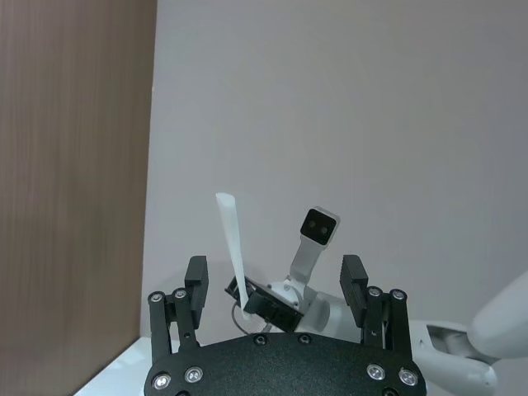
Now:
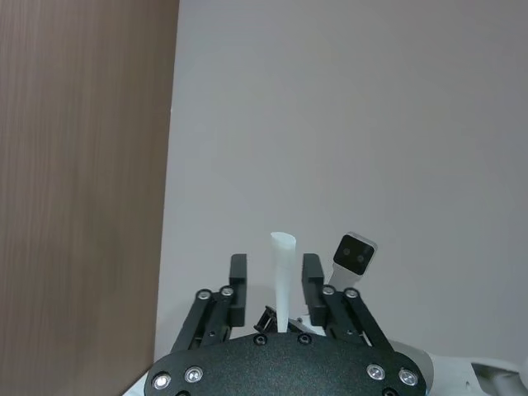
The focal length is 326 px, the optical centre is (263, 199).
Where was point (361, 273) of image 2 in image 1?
[325, 243]
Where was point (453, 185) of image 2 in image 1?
[422, 165]
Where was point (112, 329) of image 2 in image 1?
[98, 302]
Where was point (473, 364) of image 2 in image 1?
[428, 326]
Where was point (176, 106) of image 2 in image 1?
[157, 87]
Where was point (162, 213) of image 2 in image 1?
[145, 192]
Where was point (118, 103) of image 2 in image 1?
[98, 83]
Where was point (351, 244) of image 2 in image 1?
[316, 217]
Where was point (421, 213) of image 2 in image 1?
[392, 192]
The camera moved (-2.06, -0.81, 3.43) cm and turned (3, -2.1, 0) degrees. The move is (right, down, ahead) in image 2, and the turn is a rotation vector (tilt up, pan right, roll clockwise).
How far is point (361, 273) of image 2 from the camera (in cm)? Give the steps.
In image 1: (325, 243)
Lens distortion: small
Corrected for the turn = (325, 243) rotated by (-3, 2.1, 0) degrees = (338, 261)
Parallax in x = 338 − 361 = -23 px
Pixels from centre = 338 − 263 = 75 px
Depth = (focal length × move right − pixels from centre × move ahead) / parallax = (326 × (-2.06) − 75 × 3.43) / (-23) = (-671.56 − 257.25) / (-23) = -928.81 / (-23) = 40.4 cm
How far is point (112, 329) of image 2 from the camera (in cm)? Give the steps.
In image 1: (98, 302)
Lens distortion: small
Corrected for the turn = (98, 302) rotated by (-3, 2.1, 0) degrees = (110, 319)
Parallax in y = 319 − 329 = -10 px
Pixels from centre = 319 − 199 = 120 px
Depth = (focal length × move down − pixels from centre × move ahead) / parallax = (326 × (-0.81) − 120 × 3.43) / (-10) = (-264.06 − 411.6) / (-10) = -675.66 / (-10) = 67.6 cm
